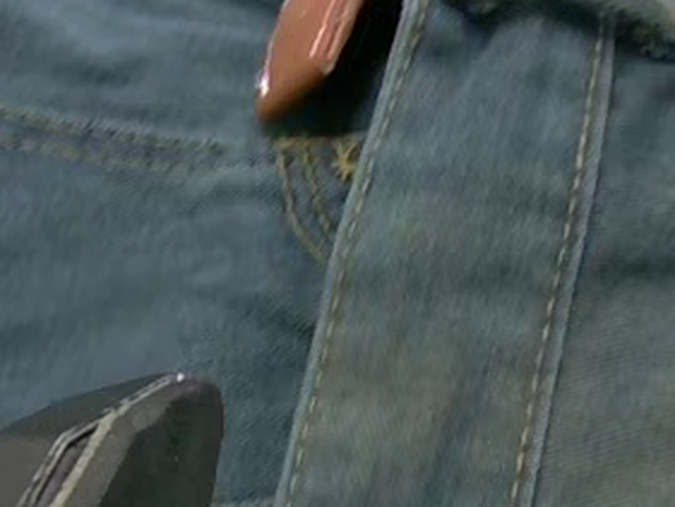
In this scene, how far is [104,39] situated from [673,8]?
0.117 m

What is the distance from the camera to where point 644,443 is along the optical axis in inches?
6.16

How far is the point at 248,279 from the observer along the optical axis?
18.4 cm

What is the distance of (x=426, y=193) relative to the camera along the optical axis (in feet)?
0.563

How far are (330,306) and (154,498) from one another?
82 mm

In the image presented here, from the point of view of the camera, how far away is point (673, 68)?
0.634 feet

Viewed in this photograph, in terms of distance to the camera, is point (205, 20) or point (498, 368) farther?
point (205, 20)

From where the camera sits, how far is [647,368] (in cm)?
16.4

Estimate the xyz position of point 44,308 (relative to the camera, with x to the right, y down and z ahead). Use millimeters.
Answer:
(-51, 10, 175)

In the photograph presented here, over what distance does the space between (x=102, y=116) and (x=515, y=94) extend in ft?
0.264

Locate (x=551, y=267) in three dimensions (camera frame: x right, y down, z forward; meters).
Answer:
(0.039, 0.002, 0.169)

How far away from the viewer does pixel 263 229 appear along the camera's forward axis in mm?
190

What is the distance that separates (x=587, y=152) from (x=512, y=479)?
65 millimetres

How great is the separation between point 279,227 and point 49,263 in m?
0.042

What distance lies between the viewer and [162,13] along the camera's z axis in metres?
0.220

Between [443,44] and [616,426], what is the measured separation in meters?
0.081

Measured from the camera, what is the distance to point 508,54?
187 mm

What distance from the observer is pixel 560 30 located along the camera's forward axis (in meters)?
0.190

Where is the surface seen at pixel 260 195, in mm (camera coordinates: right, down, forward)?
(-15, -11, 193)
